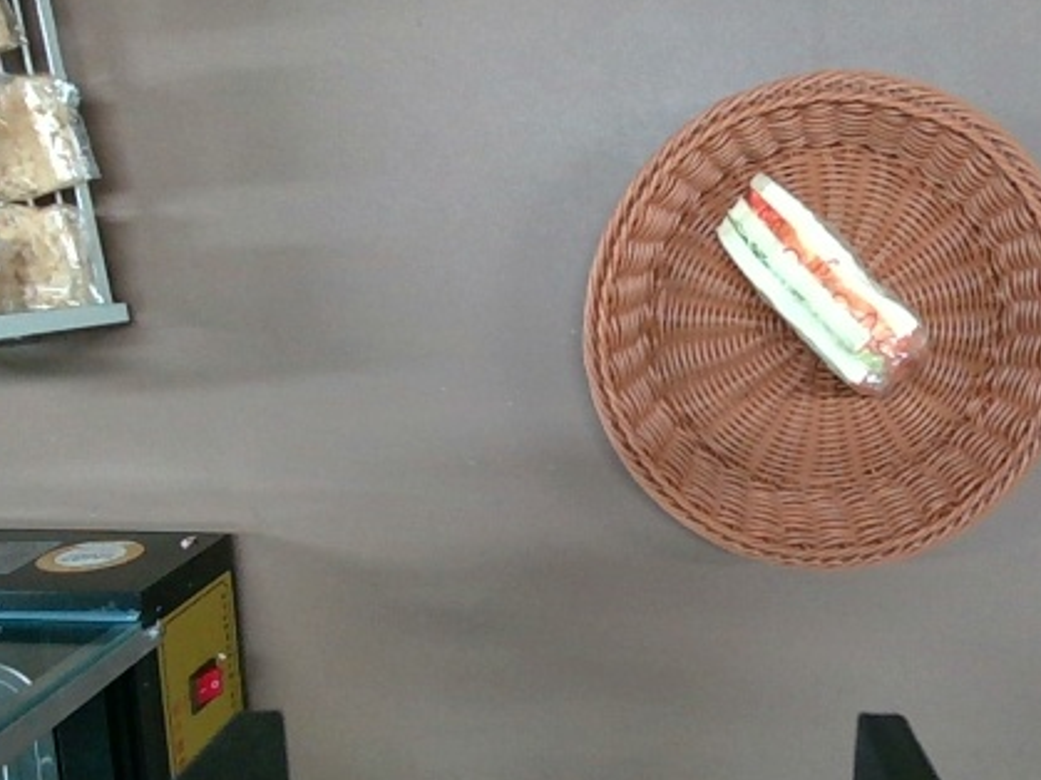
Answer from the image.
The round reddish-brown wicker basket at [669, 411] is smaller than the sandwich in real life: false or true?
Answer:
false
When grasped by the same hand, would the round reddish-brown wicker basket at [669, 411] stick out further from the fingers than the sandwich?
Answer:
yes
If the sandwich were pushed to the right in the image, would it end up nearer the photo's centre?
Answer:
no
